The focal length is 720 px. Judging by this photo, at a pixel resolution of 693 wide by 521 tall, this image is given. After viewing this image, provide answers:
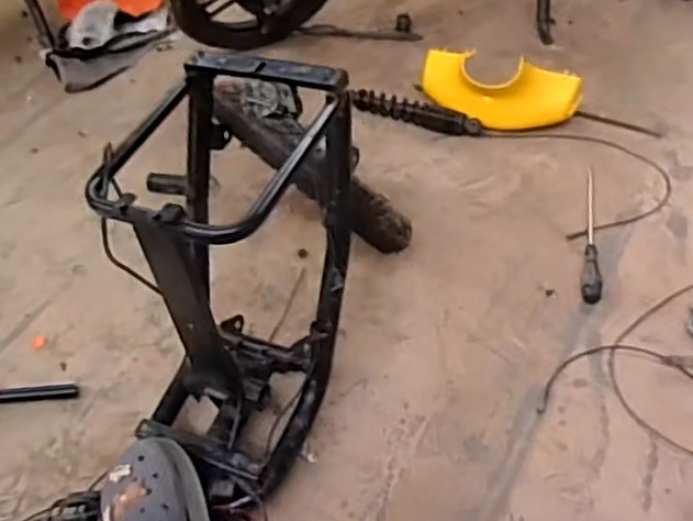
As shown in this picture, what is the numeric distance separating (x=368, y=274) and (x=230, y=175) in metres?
0.34

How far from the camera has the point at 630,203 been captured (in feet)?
3.98

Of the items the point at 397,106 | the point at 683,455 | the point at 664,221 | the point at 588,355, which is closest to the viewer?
the point at 683,455

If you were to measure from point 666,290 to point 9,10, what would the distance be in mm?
1598

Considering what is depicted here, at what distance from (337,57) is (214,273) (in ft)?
1.95

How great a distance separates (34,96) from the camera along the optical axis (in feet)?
5.07

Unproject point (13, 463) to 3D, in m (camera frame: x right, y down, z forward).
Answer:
(-0.467, 0.284, 1.009)

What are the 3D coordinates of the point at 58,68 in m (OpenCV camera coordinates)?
(-0.611, -0.407, 1.526)

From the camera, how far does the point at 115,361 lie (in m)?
1.09

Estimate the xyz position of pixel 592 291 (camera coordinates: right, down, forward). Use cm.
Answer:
(37.3, 4.7, 108.7)

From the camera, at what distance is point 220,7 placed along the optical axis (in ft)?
4.89

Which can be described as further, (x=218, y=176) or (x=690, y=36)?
(x=690, y=36)

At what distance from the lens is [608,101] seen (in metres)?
1.39

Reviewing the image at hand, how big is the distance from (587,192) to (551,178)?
0.225 ft

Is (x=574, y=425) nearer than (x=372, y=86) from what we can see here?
Yes

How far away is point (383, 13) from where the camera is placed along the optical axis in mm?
1662

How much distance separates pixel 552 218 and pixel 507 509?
515mm

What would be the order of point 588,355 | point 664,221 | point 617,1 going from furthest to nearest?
point 617,1, point 664,221, point 588,355

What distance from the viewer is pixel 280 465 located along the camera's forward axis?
907 millimetres

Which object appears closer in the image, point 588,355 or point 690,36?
point 588,355

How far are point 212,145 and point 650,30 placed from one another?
105.3 centimetres

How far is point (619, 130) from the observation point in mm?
1325

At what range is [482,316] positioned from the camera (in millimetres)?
1101
